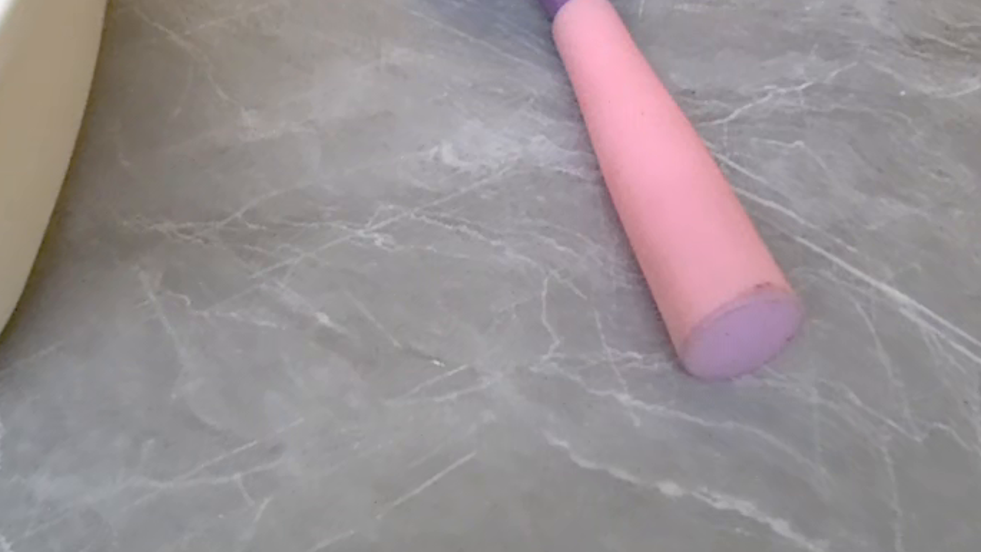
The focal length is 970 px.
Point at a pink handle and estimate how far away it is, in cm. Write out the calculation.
Position in the image: (721, 294)
Edges: (616, 211), (711, 155)
Size in pixels = sqrt((711 - 616)**2 + (211 - 155)**2) = 110 px
True size ~ 2.3 cm
Distance = focal length * true size / size in pixels = 970 * 2.3 / 110 = 20.3 cm
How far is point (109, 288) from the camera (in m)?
0.21
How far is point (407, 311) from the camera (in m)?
0.21
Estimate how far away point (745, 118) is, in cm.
25.7
